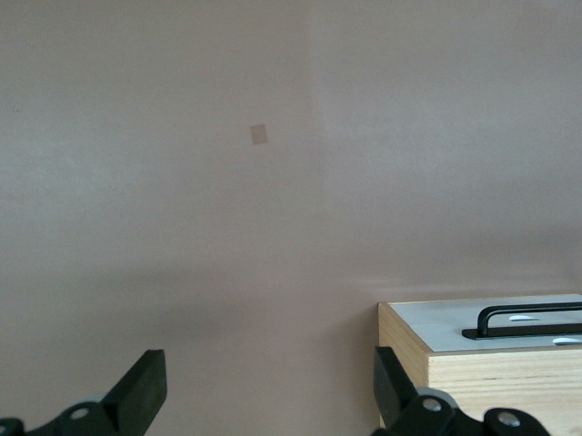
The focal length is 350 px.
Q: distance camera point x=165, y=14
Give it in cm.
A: 53.6 cm
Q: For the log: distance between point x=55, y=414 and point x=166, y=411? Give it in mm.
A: 181 mm
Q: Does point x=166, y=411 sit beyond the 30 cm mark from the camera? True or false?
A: true
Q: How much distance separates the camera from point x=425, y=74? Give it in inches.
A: 21.7 in
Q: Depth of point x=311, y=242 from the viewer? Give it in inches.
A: 22.3 in
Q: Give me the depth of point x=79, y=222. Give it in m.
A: 0.556 m
